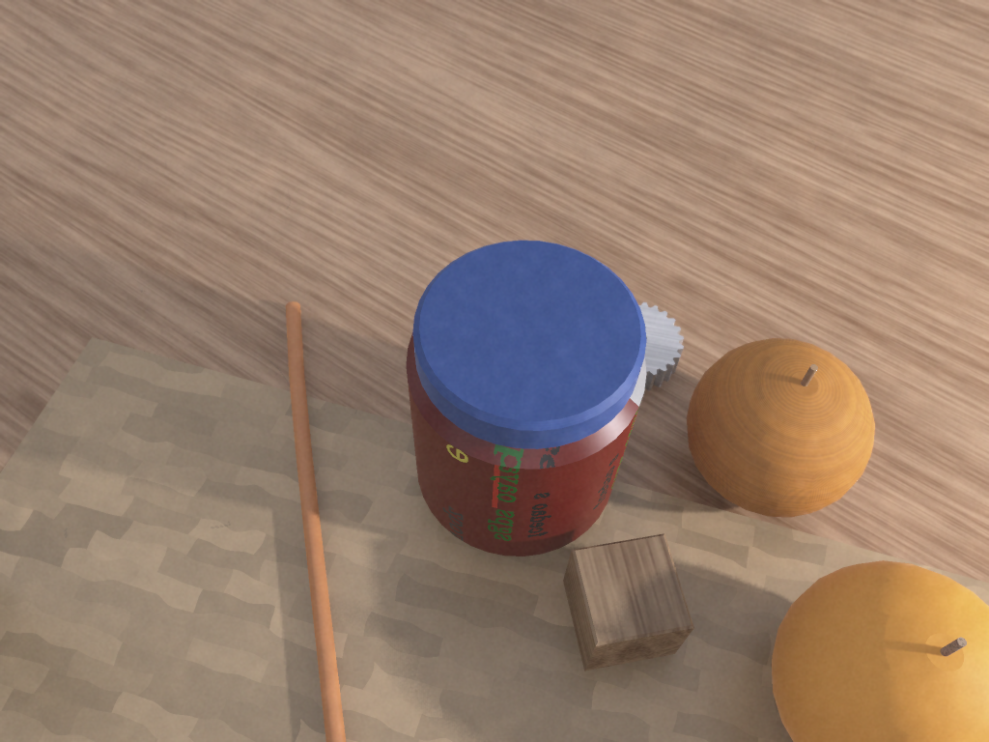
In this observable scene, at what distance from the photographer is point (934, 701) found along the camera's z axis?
0.24 meters

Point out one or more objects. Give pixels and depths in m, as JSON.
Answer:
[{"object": "block", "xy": [626, 602], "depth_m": 0.285}]

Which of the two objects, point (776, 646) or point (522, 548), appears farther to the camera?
point (522, 548)

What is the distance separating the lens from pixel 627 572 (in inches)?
11.42

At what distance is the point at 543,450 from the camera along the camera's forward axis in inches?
10.20

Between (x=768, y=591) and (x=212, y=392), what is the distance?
233 mm

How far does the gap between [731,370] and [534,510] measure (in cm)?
8.8

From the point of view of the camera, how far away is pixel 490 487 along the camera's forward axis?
27.4cm

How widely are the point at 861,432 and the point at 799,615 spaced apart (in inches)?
2.73

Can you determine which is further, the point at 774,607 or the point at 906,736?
the point at 774,607

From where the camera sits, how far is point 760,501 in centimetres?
30.7

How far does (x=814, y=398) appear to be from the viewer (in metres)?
0.30

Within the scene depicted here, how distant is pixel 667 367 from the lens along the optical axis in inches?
14.28

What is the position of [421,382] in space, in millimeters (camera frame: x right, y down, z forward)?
(-22, 3, 266)

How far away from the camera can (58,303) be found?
0.38 metres

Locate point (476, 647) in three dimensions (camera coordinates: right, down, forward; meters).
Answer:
(-0.006, 0.098, 0.308)

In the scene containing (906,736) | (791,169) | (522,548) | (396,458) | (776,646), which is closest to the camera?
(906,736)

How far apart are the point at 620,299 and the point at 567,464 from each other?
5.4 cm
